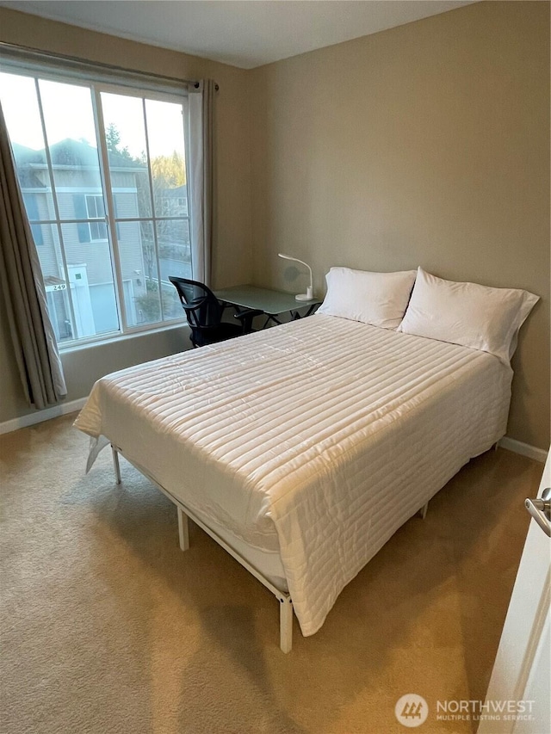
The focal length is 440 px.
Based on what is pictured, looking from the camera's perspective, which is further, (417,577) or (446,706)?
(417,577)

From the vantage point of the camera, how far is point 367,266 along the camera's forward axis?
3121 mm

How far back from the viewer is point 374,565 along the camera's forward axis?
6.07ft

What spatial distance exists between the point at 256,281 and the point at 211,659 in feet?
9.97

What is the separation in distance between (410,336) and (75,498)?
2.07 meters

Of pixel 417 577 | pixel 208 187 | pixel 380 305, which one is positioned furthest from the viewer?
pixel 208 187

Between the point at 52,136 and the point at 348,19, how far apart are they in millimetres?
1915

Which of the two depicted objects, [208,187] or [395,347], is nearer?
[395,347]

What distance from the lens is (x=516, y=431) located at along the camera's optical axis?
8.78ft

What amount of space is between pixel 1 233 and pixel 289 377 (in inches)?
73.5

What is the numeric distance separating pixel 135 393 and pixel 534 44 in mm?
2538

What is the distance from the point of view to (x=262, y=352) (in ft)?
7.91

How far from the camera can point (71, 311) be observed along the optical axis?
3.13 metres

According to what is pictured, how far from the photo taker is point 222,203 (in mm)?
3648

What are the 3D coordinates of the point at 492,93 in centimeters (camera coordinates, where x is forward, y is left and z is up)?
(233, -115, 145)

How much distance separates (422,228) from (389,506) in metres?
1.84

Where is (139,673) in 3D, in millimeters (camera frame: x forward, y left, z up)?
(1436, 445, -998)

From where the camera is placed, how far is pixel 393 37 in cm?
264

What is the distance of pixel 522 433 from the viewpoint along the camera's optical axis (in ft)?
8.72

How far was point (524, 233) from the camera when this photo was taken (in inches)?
93.6

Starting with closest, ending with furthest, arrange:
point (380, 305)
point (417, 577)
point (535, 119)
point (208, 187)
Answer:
point (417, 577), point (535, 119), point (380, 305), point (208, 187)

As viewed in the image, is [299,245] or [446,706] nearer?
[446,706]

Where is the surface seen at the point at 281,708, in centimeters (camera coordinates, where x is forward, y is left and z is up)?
(134, -2, -104)
